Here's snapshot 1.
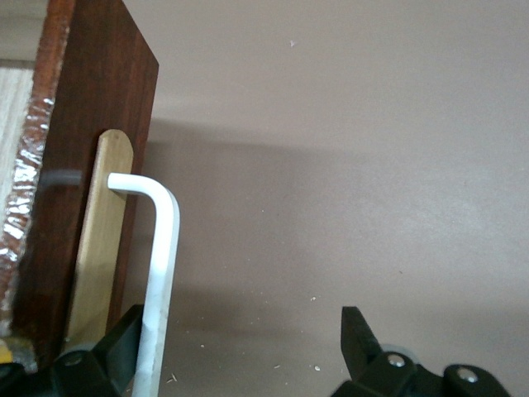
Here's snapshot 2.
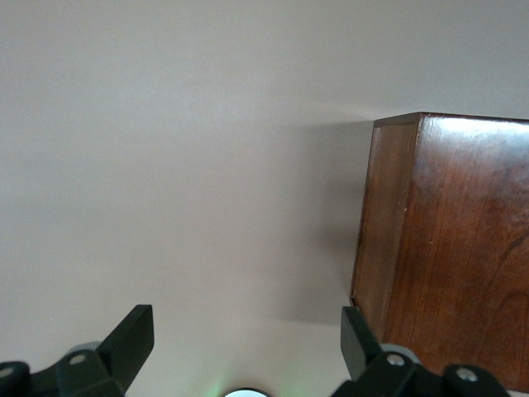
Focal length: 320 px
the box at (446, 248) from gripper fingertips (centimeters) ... 31.8
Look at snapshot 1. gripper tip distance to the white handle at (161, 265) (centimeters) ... 5.6
